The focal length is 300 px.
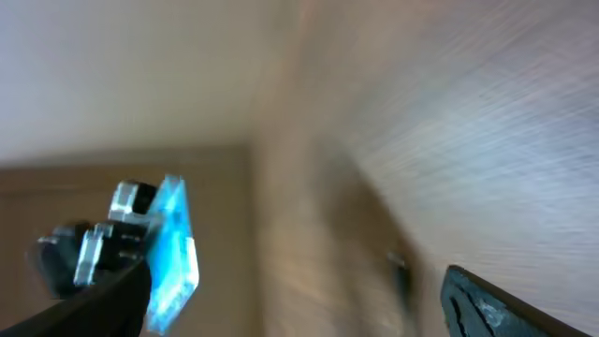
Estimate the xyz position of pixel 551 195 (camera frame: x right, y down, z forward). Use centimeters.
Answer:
(9.6, 1.0, 11.3)

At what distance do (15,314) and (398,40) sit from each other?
0.991 m

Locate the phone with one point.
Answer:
(178, 248)

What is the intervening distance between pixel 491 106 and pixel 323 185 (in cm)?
20.3

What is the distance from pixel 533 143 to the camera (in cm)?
11.7

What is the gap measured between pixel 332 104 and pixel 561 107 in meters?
0.191

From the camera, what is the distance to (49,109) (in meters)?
0.590

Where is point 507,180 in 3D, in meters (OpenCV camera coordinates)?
(0.090, 0.005, 0.128)

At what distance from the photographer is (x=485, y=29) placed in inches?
5.24

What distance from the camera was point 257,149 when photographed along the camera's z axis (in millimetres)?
643

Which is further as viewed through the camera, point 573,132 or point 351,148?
point 351,148

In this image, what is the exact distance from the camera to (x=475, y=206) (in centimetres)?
14.4

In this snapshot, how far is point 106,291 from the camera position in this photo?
2.88 inches

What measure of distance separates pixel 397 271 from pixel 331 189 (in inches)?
4.36

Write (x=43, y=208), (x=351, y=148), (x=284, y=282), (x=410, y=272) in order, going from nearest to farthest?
(x=410, y=272)
(x=351, y=148)
(x=284, y=282)
(x=43, y=208)

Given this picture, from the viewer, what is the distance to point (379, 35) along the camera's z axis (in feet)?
0.681

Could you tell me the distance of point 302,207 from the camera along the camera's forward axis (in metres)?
0.392

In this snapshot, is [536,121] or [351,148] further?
[351,148]
